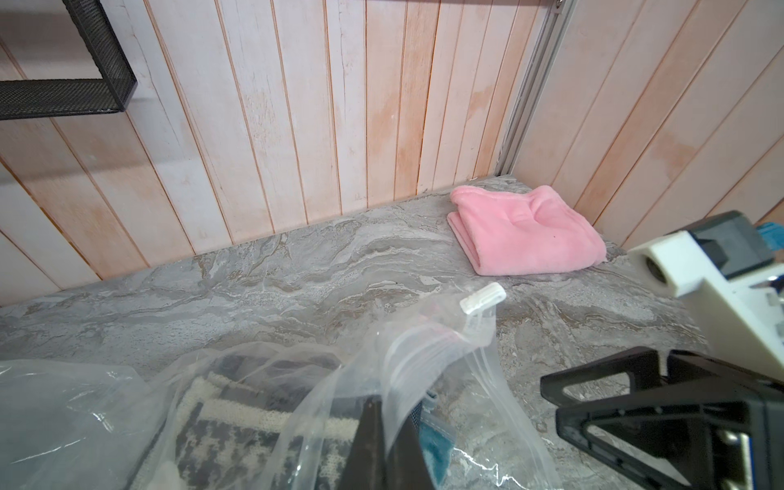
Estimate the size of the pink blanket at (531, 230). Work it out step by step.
Physical size ≈ 24.9 cm
Edges: (453, 230), (594, 230)
Apparent size = 594 - 453 = 141 px
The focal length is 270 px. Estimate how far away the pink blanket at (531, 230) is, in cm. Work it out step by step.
Depth = focal length * physical size / apparent size = 270 * 24.9 / 141 = 47.7 cm
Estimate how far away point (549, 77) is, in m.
0.613
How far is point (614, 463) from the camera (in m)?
0.145
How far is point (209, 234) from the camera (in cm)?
48.5
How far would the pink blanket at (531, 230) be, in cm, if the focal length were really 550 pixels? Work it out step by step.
Depth = focal length * physical size / apparent size = 550 * 24.9 / 141 = 97.1 cm
